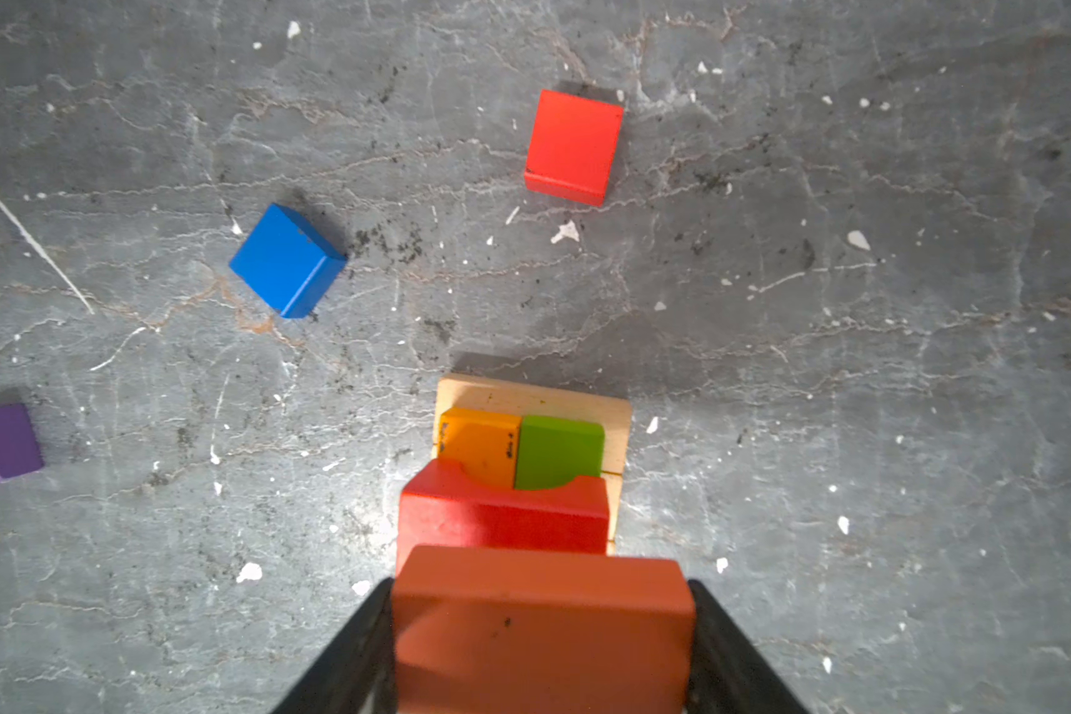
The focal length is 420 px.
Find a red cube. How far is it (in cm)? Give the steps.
Location: (576, 132)
Endpoints: (531, 138), (613, 157)
Size in the image = √((613 − 531)² + (157 − 138)²) = 84 px
True size ≈ 3.0 cm
Distance = focal length × true size / size in the image = 420 × 3.0 / 84 = 15.0 cm
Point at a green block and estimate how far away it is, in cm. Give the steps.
Location: (559, 453)
Endpoints: (518, 451), (602, 459)
Size in the image = √((602 − 518)² + (459 − 451)²) = 84 px
True size ≈ 2.9 cm
Distance = focal length × true size / size in the image = 420 × 2.9 / 84 = 14.5 cm
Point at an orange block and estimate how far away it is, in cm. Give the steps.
Location: (480, 437)
Endpoints: (438, 442), (516, 452)
Size in the image = √((516 − 438)² + (452 − 442)²) = 79 px
True size ≈ 2.8 cm
Distance = focal length × true size / size in the image = 420 × 2.8 / 79 = 14.9 cm
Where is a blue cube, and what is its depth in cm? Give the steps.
Location: (288, 262)
Endpoints: (261, 297), (312, 228)
Size in the image = √((312 − 261)² + (297 − 228)²) = 86 px
True size ≈ 3.2 cm
Distance = focal length × true size / size in the image = 420 × 3.2 / 86 = 15.6 cm
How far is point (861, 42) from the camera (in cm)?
15.4
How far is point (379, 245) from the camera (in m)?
0.173
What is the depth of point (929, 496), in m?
0.166
